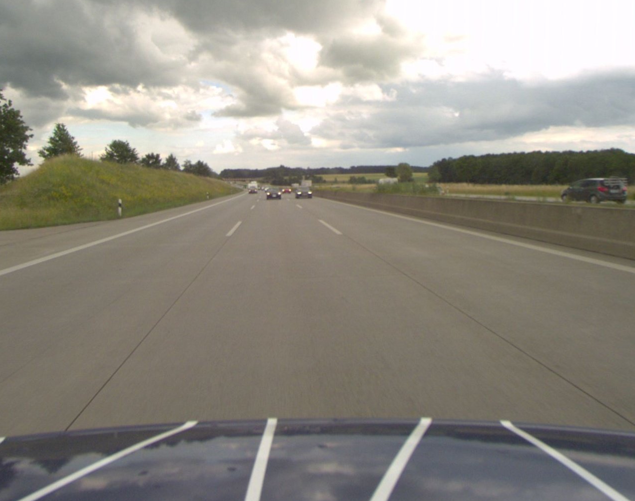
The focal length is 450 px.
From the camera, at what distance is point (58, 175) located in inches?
1286

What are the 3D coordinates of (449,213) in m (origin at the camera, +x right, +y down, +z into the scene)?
(4.80, -1.46, 17.45)

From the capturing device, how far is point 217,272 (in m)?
8.87

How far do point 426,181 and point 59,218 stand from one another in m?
20.6

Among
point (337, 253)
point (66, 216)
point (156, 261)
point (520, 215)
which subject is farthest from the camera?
point (66, 216)

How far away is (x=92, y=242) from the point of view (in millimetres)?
14201

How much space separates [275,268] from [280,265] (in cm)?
34

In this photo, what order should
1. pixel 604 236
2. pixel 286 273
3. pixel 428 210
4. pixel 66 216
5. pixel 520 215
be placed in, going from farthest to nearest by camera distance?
pixel 66 216, pixel 428 210, pixel 520 215, pixel 286 273, pixel 604 236

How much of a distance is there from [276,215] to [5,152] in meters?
29.7

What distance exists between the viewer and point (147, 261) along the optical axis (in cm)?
1038

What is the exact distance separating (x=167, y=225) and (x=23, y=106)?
3176cm

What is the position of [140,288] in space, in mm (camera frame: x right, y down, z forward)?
(-3052, 634, 7625)

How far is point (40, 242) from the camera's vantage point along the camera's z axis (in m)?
14.5

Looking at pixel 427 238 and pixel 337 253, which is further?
pixel 427 238

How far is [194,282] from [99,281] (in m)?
1.89

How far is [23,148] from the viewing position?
124 feet

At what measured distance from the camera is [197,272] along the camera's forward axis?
8.91 m

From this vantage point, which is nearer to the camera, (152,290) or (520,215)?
(152,290)

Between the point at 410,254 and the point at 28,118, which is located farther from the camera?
the point at 28,118

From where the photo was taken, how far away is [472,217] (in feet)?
51.3

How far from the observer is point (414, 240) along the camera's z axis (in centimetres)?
1317

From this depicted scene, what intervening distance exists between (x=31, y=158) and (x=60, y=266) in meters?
36.7

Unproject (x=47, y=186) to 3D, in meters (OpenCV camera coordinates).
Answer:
(-18.27, -4.25, 28.68)
